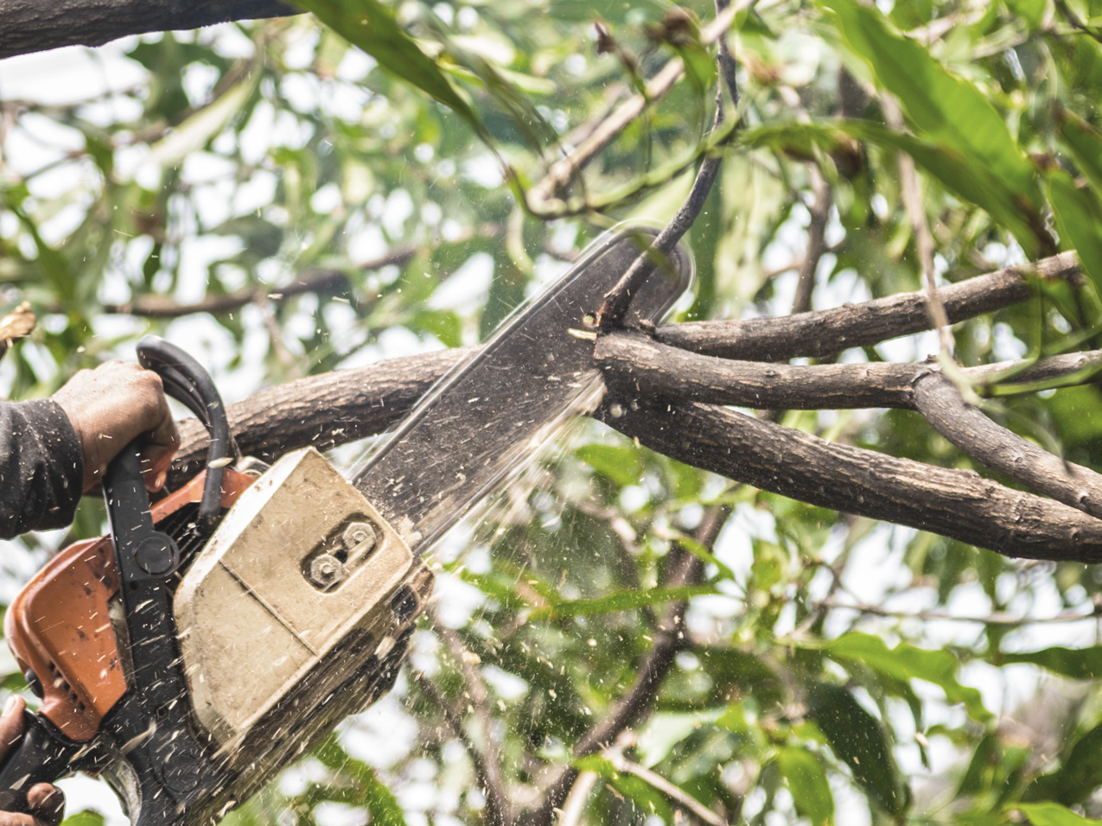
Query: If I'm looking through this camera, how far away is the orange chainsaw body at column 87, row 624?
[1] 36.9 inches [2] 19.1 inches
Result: [1] 36.9 inches
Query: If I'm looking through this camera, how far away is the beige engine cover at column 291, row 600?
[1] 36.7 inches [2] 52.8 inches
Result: [1] 36.7 inches
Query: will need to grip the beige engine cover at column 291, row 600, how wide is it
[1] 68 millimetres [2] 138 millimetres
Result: [2] 138 millimetres
